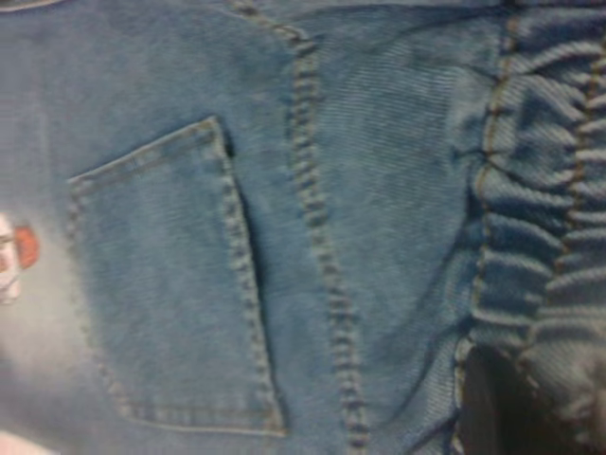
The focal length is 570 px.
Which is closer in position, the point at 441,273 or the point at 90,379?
the point at 441,273

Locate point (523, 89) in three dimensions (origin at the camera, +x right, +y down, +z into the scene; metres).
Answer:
(0.049, -0.031, 0.126)

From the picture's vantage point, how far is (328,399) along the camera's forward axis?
175 mm

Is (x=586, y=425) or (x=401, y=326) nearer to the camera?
(x=586, y=425)

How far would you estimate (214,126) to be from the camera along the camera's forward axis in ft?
0.620

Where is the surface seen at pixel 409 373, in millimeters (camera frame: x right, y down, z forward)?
(29, 37, 152)

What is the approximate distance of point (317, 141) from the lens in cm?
16.1

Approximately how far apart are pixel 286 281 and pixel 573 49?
99 mm

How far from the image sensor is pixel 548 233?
0.411 ft

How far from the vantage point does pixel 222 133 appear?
0.611 feet

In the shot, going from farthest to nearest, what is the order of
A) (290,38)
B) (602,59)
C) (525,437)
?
(290,38) → (602,59) → (525,437)

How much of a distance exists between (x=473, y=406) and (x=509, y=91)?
0.070 meters

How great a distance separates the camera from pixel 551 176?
0.407ft

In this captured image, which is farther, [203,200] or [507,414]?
[203,200]

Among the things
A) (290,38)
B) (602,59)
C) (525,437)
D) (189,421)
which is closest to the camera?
(525,437)

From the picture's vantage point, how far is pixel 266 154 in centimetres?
17.4

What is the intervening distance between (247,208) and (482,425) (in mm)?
113

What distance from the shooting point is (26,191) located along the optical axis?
0.280m

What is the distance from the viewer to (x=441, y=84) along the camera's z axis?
0.448 ft

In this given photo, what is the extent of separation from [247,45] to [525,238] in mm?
98

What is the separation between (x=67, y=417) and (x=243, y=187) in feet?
0.611

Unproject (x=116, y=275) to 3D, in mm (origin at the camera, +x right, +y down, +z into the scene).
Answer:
(-74, 18, 236)
